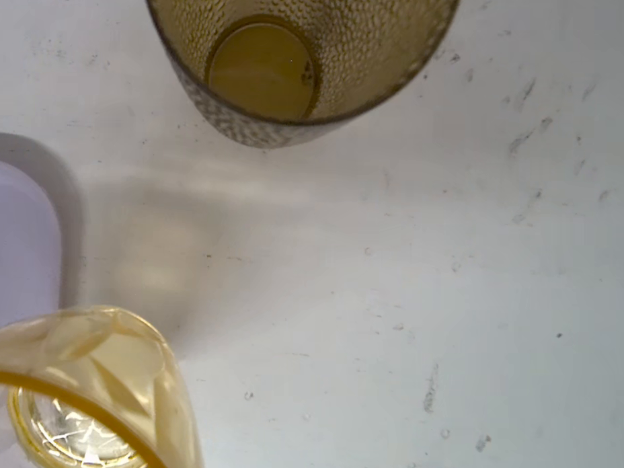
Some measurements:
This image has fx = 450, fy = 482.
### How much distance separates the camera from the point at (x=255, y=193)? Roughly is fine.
20 cm

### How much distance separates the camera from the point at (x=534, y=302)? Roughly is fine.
23 cm

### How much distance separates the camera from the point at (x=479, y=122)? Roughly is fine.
23 cm

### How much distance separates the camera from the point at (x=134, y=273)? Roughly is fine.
19 cm

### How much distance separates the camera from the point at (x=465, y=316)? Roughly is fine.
23 cm

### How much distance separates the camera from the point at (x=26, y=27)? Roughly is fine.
18 cm

